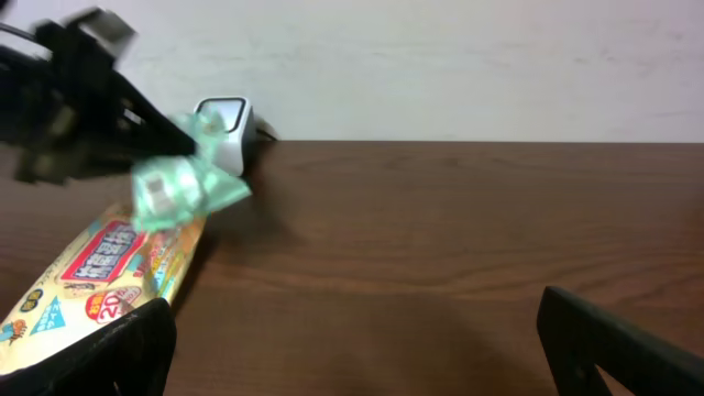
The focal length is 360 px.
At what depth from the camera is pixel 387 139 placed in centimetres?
60.8

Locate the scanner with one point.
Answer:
(226, 130)

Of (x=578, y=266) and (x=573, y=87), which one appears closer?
(x=578, y=266)

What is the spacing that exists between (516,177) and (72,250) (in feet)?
1.665

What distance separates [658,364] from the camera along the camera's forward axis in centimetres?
5.9

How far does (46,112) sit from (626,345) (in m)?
0.286

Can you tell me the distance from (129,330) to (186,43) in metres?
0.585

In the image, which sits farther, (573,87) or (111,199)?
(573,87)

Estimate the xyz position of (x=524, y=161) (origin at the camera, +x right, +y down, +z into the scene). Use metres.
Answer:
(0.259, -0.052, 0.524)

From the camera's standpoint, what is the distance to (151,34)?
55.2 cm

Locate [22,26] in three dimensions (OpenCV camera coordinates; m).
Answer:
(-0.519, -0.270, 0.564)

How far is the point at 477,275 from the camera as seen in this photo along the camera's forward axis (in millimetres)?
330

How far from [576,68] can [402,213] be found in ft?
1.178

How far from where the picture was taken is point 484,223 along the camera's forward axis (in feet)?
1.307

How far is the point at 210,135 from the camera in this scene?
327 millimetres

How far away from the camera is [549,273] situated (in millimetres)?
330

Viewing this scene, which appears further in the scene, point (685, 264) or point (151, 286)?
point (685, 264)

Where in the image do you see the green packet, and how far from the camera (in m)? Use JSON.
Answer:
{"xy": [176, 180], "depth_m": 0.278}

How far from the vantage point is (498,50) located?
0.518m
